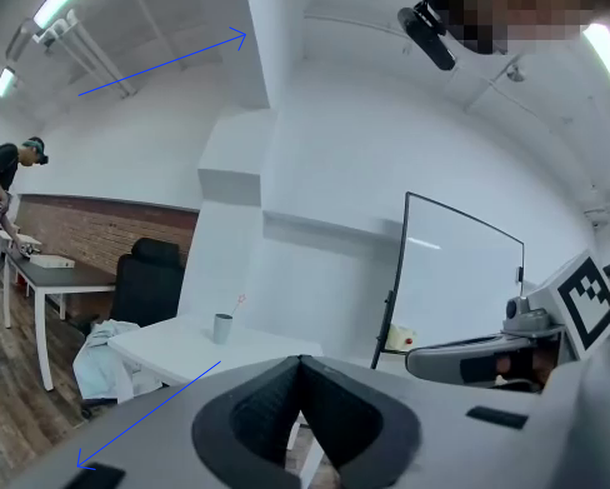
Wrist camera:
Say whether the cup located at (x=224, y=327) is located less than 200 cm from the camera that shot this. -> Yes
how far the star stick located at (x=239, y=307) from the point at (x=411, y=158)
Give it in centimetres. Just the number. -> 157
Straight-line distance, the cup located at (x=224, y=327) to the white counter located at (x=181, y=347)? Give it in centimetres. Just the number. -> 19
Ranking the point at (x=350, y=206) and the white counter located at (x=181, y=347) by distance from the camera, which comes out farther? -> point at (x=350, y=206)
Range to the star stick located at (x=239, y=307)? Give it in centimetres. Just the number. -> 104
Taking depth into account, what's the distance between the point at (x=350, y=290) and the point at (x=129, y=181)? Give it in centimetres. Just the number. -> 200
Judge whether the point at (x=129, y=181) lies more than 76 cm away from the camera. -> Yes
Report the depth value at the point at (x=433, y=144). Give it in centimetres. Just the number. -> 130
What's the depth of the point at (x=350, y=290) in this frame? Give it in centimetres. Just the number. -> 123
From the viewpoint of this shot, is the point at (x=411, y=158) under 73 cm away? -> No
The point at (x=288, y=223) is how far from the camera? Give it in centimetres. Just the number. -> 130
